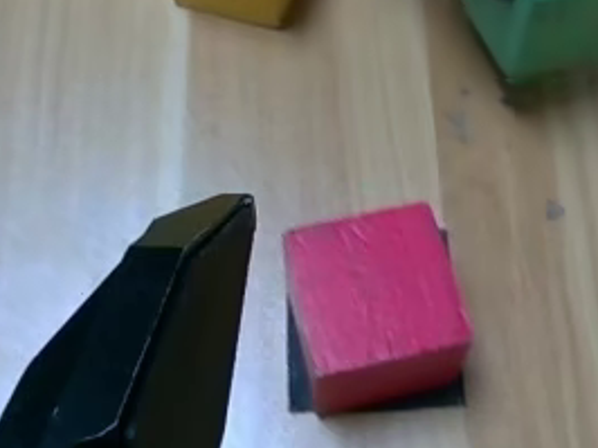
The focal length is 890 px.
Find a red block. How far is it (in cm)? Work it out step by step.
Pixel: (374, 302)
Opposite edges: (356, 216), (400, 397)
Size in the image = √((400 − 356)² + (397 − 216)²) = 186 px
Real size ≈ 5.1 cm
Depth = focal length × real size / size in the image = 890 × 5.1 / 186 = 24.4 cm
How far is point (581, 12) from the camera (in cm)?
27.1
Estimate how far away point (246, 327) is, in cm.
25.6
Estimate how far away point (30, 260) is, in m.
0.258
